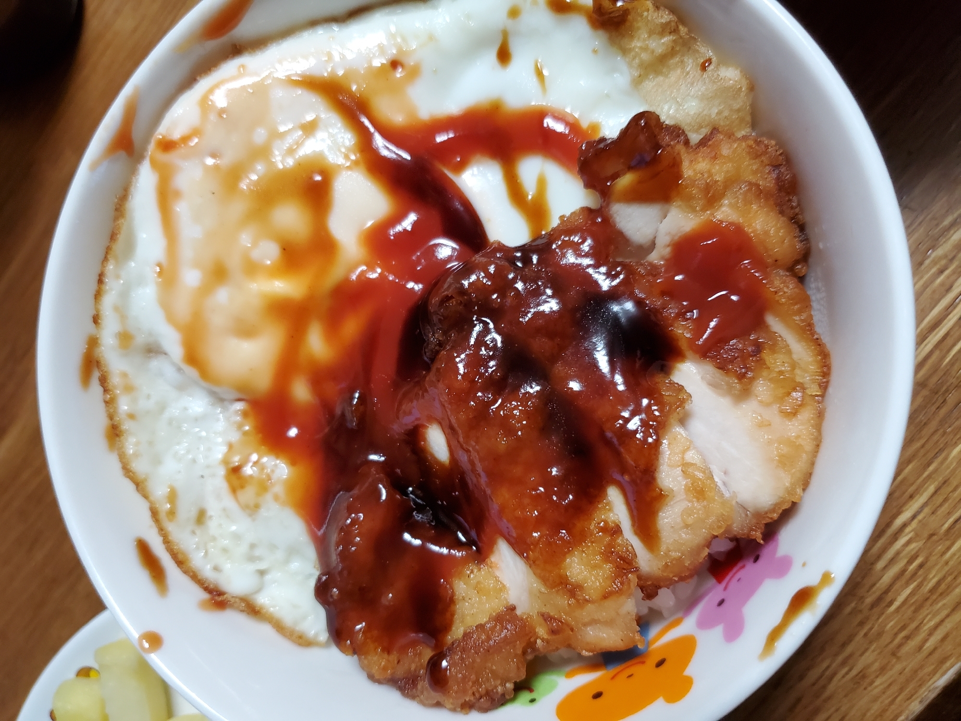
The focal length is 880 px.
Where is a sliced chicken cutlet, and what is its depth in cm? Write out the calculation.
Position in the image: (691, 272)
Endpoints: (650, 113), (786, 505)
Size in the image = √((786 - 650)² + (505 - 113)²) = 415 px
Actual size ≈ 7.3 cm
Depth = focal length × actual size / size in the image = 880 × 7.3 / 415 = 15.5 cm
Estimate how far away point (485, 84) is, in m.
0.17
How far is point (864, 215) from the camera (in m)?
0.14
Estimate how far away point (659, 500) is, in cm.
15.0
